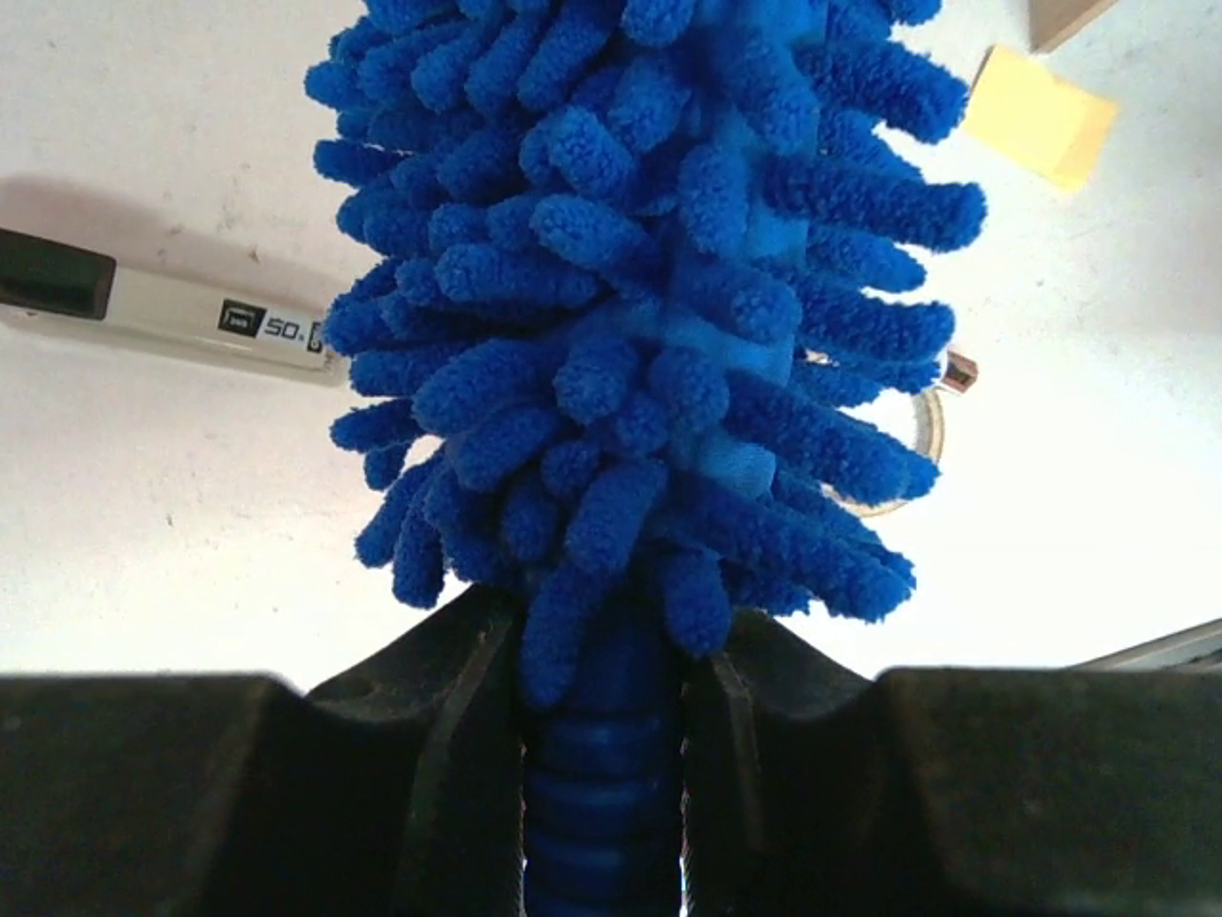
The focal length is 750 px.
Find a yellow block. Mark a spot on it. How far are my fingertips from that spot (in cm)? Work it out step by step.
Where the fingertips would meet: at (602, 548), depth ≈ 14.9 cm
Yellow block: at (1033, 115), depth ≈ 40.3 cm
Ahead = object depth − fingertip depth = 40.3 − 14.9 = 25.4 cm
Right of the fingertips ≈ 23.1 cm
Down from the fingertips ≈ -20.4 cm
Distance = √(ahead² + right² + down²) = √(25.4² + 23.1² + (-20.4)²) = 39.9 cm
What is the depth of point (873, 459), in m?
0.09
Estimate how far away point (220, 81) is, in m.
0.34
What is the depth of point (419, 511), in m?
0.11
